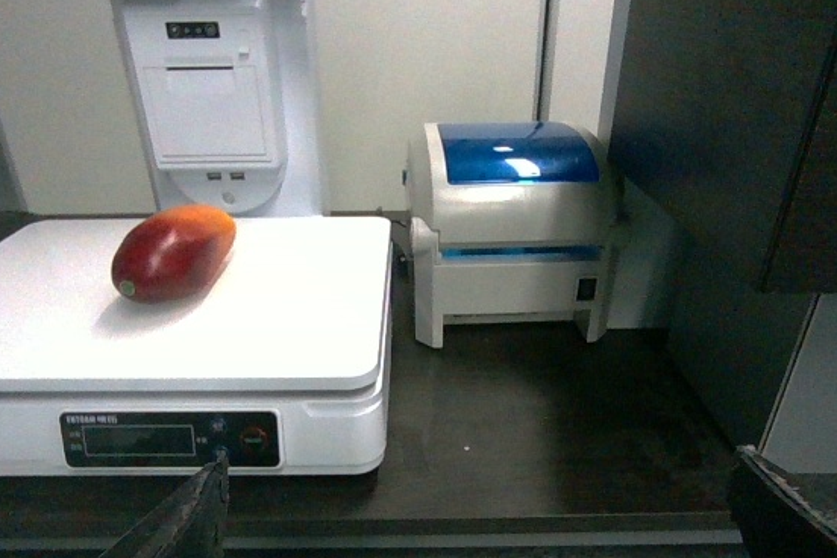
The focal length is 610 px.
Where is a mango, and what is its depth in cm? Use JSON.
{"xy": [172, 252], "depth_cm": 40.7}
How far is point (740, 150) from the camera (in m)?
0.292
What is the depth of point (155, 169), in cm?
64.7
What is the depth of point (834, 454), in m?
0.393
